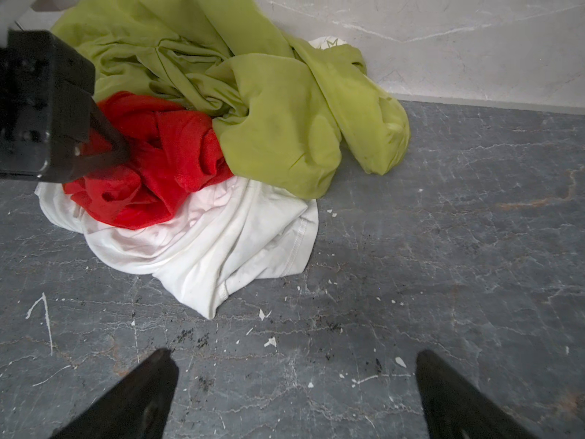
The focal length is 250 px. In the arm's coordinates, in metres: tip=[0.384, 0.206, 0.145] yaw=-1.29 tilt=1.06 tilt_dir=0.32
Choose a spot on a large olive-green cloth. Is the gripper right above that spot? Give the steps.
Large olive-green cloth: at (201, 53)
Going straight down, the gripper lands at: (306, 377)
Offset right in the picture ≈ -0.100 m
Offset up in the picture ≈ 0.282 m
Picture right, in the arm's axes = (cos(yaw), sin(yaw)) = (cos(-1.29), sin(-1.29)) = (0.277, -0.961)
Picture up, in the arm's axes = (-sin(yaw), cos(yaw)) = (0.961, 0.277)
Move = offset right × picture right + offset up × picture up = -0.100 × (0.277, -0.961) + 0.282 × (0.961, 0.277) = (0.243, 0.174) m
Target = tip + move = (0.384, 0.206) + (0.243, 0.174) = (0.627, 0.380) m
Distance to move = √(0.243² + 0.174²) = 0.299 m
Lined up (within 0.02 m)? 0.299 ≥ 0.02, so no
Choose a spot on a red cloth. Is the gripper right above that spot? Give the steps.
Red cloth: at (133, 195)
Going straight down, the gripper lands at: (306, 377)
Offset right in the picture ≈ -0.140 m
Offset up in the picture ≈ 0.124 m
Picture right, in the arm's axes = (cos(yaw), sin(yaw)) = (cos(-1.29), sin(-1.29)) = (0.277, -0.961)
Picture up, in the arm's axes = (-sin(yaw), cos(yaw)) = (0.961, 0.277)
Move = offset right × picture right + offset up × picture up = -0.140 × (0.277, -0.961) + 0.124 × (0.961, 0.277) = (0.080, 0.169) m
Target = tip + move = (0.384, 0.206) + (0.080, 0.169) = (0.464, 0.375) m
Distance to move = √(0.080² + 0.169²) = 0.187 m
Lined up (within 0.02 m)? 0.187 ≥ 0.02, so no
